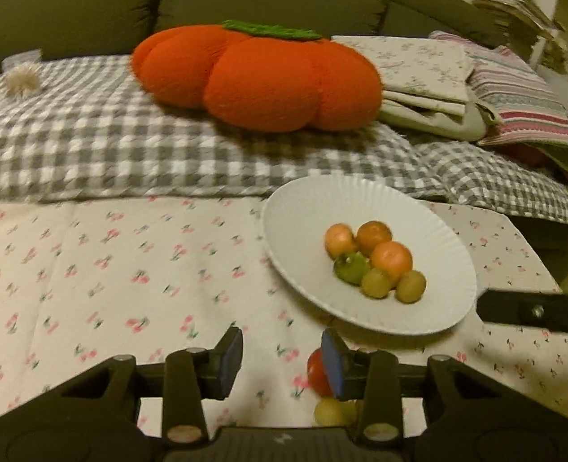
(1) Give the depth of point [189, 79] relative to the camera. Tell me briefly.
Solution: The distance between the lens and point [189, 79] is 33.1 cm.
(2) Give the depth of point [174, 319] relative to the camera. Tell me briefly.
Solution: The distance between the lens and point [174, 319] is 23.7 cm.
(3) Give the depth of point [219, 263] relative to the camera. Tell me briefly.
Solution: The distance between the lens and point [219, 263] is 29.0 cm.
